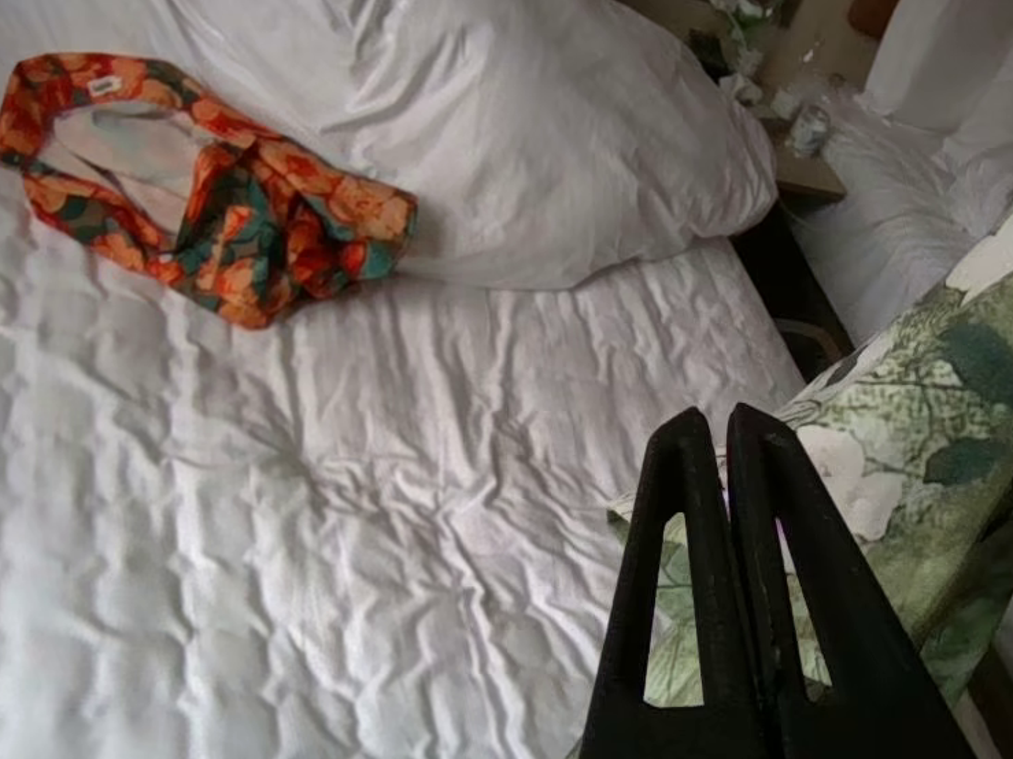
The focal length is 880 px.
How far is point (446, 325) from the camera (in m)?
1.078
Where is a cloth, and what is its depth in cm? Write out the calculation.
Position in the image: (161, 176)
Edge pixels: (7, 90), (356, 280)
Size in pixels = √((356 - 7)² + (280 - 90)²) = 397 px
Actual size ≈ 41.8 cm
Depth = focal length × actual size / size in pixels = 880 × 41.8 / 397 = 92.7 cm
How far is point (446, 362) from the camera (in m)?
1.037
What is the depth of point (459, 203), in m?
1.064
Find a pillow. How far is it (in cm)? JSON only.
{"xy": [958, 52], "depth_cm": 212.5}
